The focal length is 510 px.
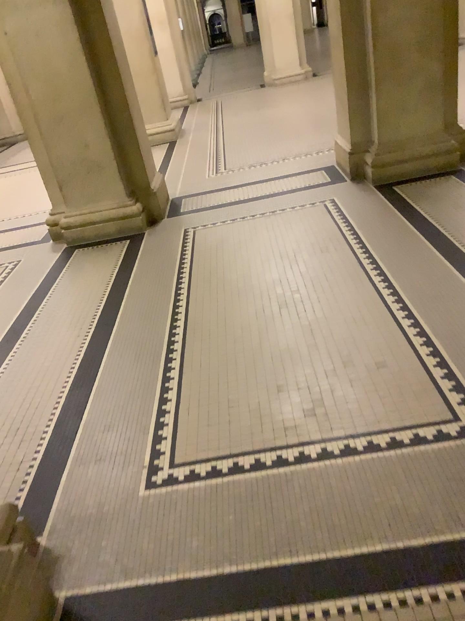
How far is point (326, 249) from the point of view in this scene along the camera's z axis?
3309mm

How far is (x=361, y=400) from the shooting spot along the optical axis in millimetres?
2006

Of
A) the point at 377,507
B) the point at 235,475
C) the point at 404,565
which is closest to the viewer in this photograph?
the point at 404,565

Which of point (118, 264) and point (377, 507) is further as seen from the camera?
point (118, 264)

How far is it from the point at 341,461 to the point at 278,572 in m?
0.46

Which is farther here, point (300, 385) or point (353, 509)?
point (300, 385)

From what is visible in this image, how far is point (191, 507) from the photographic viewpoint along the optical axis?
171 centimetres

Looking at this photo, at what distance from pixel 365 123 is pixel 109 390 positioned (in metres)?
3.10

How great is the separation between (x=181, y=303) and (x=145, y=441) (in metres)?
1.14

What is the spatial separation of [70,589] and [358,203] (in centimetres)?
327

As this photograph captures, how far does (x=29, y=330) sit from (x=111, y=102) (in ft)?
6.63

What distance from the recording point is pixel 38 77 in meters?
3.87

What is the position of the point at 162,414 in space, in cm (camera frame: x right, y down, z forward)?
(-29, 47, 216)

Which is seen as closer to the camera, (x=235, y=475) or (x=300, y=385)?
(x=235, y=475)

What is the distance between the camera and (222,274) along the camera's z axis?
3.28 m

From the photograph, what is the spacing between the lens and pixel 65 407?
2.35 m

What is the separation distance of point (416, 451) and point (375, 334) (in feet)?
2.42

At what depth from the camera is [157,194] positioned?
4.54 metres

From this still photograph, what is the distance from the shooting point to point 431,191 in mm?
3893

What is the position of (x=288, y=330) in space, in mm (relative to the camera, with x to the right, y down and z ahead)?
(282, 130, 2545)

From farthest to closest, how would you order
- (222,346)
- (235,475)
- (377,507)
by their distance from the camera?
(222,346) > (235,475) > (377,507)

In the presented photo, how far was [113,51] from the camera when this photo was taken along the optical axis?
4.01 meters

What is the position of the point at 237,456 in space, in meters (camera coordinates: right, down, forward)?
(0.02, 0.55, 1.87)
